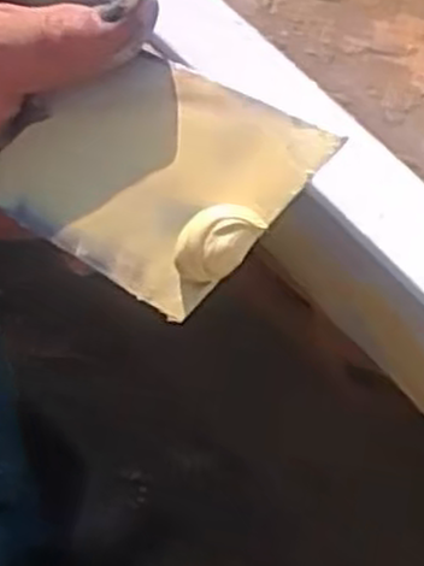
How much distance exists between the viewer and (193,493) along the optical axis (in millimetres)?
1495

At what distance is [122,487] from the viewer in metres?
1.501

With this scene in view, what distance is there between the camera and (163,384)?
5.076 ft

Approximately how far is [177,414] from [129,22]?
1.248m

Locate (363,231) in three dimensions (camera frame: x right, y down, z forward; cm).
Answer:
(6.0, -2.0, 36.8)

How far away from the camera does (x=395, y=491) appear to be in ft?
4.678

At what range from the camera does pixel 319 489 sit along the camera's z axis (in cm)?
145.9

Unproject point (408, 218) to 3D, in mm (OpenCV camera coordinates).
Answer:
(79, -26, 369)

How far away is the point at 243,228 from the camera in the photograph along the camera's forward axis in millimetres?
286

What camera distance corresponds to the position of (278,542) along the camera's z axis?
4.701ft

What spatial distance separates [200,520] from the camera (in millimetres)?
1467

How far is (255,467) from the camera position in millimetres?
1494

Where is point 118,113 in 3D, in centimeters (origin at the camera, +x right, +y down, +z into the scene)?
(-3.2, -6.0, 33.2)
